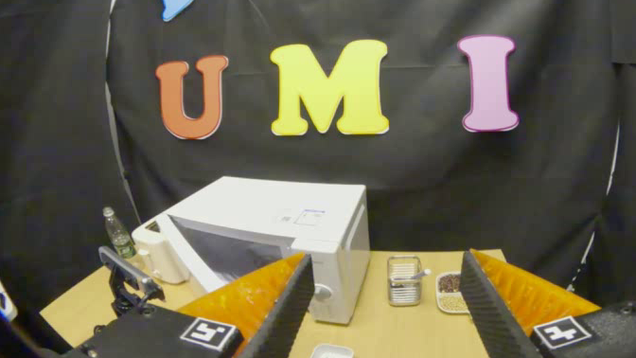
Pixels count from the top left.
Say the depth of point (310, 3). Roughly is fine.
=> 79 cm
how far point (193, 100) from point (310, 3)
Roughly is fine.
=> 54 cm
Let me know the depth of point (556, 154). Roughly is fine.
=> 69 cm
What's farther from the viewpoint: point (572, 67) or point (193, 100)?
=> point (193, 100)
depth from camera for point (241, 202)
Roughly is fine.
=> 70 cm
